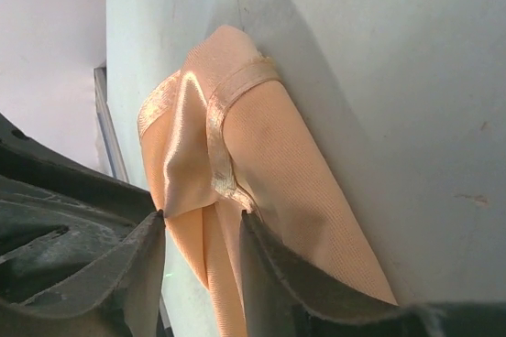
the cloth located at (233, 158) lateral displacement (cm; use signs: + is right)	1.0
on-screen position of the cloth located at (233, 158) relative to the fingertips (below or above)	above
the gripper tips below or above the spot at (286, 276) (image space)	above
